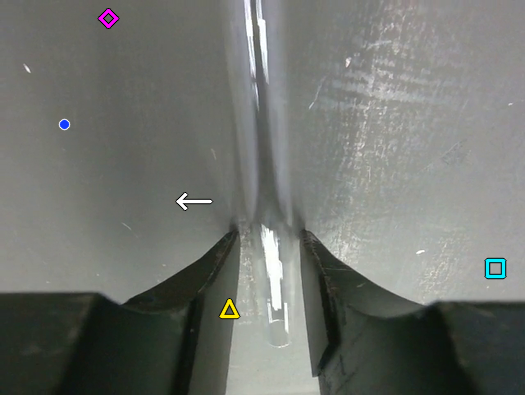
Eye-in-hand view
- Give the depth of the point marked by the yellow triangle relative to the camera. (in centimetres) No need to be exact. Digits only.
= 12
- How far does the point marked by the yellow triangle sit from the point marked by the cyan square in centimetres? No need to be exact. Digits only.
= 15
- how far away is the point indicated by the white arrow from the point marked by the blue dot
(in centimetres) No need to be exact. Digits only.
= 5
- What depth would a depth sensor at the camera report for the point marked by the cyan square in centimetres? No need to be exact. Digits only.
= 18
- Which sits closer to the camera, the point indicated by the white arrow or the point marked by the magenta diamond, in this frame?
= point marked by the magenta diamond
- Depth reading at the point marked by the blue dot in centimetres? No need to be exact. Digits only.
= 11
